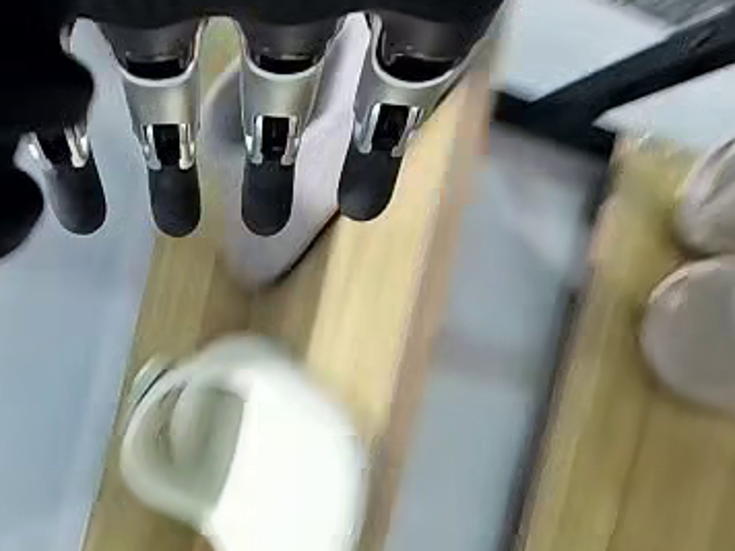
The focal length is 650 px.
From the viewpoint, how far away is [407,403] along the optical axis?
29.0 centimetres

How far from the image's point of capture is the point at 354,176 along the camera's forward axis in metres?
0.165

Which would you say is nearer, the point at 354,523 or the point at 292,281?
the point at 354,523

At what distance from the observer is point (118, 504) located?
0.422 metres

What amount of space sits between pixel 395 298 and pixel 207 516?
17.8cm

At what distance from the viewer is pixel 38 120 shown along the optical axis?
0.057 meters

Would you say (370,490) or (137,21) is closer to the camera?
(137,21)

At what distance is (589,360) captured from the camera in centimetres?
56.0

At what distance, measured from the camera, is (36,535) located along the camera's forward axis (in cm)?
46.9

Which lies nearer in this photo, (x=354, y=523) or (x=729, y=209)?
(x=354, y=523)

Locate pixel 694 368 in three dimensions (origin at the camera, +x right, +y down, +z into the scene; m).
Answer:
(0.223, 0.068, 0.513)

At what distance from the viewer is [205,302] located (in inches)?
17.15

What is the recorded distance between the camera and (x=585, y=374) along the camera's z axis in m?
0.558

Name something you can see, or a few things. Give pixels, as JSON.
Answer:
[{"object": "white slipper", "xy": [236, 469]}]

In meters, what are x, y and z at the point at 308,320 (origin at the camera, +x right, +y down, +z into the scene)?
(-0.034, 0.026, 0.378)

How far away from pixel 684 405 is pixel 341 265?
33.5 cm

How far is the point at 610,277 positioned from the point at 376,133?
0.462 metres

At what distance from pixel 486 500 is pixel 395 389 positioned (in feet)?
1.071
